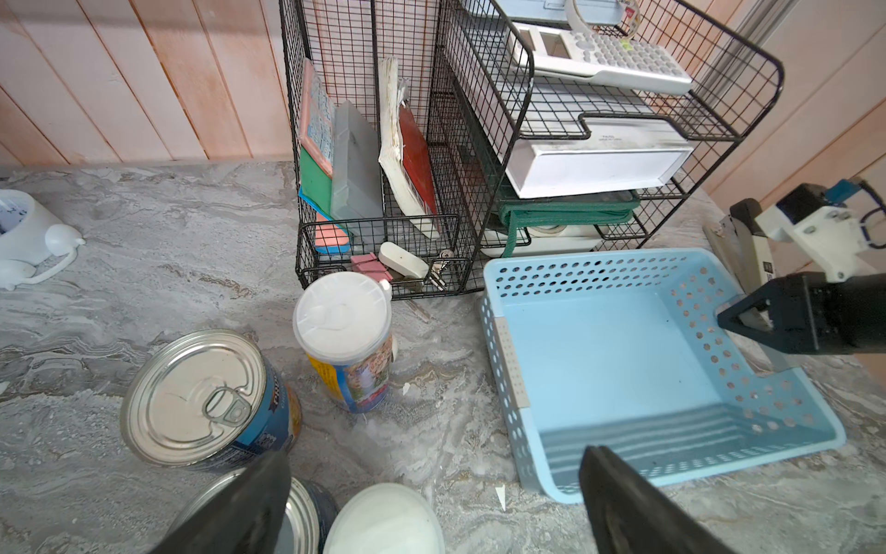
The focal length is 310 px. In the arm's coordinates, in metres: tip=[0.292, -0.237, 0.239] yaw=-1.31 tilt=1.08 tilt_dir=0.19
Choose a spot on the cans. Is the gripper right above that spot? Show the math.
Cans: at (192, 398)
Going straight down, the gripper lands at: (413, 484)
Gap right in the image: about -0.150 m
Gap up in the image: about 0.048 m
Image right, in the arm's axes = (cos(yaw), sin(yaw)) = (cos(-1.31), sin(-1.31)) = (0.258, -0.966)
Image up, in the arm's axes = (-sin(yaw), cos(yaw)) = (0.966, 0.258)
Move = gap right * image right + gap up * image up = -0.150 * (0.258, -0.966) + 0.048 * (0.966, 0.258) = (0.008, 0.157) m
Goal = tip + move = (0.292, -0.237) + (0.008, 0.157) = (0.300, -0.080) m
Distance to move = sqrt(0.008^2 + 0.157^2) = 0.157 m
Lined up (within 0.02 m)? 0.157 >= 0.02, so no
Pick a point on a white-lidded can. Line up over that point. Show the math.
White-lidded can: at (384, 522)
Going straight down, the gripper lands at: (413, 484)
Gap right in the image: about -0.016 m
Gap up in the image: about -0.016 m
Image right, in the arm's axes = (cos(yaw), sin(yaw)) = (cos(-1.31), sin(-1.31)) = (0.258, -0.966)
Image up, in the arm's axes = (-sin(yaw), cos(yaw)) = (0.966, 0.258)
Move = gap right * image right + gap up * image up = -0.016 * (0.258, -0.966) + (-0.016) * (0.966, 0.258) = (-0.020, 0.011) m
Goal = tip + move = (0.292, -0.237) + (-0.020, 0.011) = (0.272, -0.226) m
Distance to move = sqrt((-0.020)^2 + 0.011^2) = 0.023 m
Lined up before moving (within 0.02 m)? 0.023 >= 0.02, so no
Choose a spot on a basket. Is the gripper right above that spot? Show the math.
Basket: at (598, 345)
Going straight down, the gripper lands at: (413, 484)
Gap right in the image: about 0.231 m
Gap up in the image: about 0.144 m
Image right, in the arm's axes = (cos(yaw), sin(yaw)) = (cos(-1.31), sin(-1.31)) = (0.258, -0.966)
Image up, in the arm's axes = (-sin(yaw), cos(yaw)) = (0.966, 0.258)
Move = gap right * image right + gap up * image up = 0.231 * (0.258, -0.966) + 0.144 * (0.966, 0.258) = (0.199, -0.186) m
Goal = tip + move = (0.292, -0.237) + (0.199, -0.186) = (0.491, -0.423) m
Distance to move = sqrt(0.199^2 + (-0.186)^2) = 0.272 m
Lined up (within 0.02 m)? 0.272 >= 0.02, so no
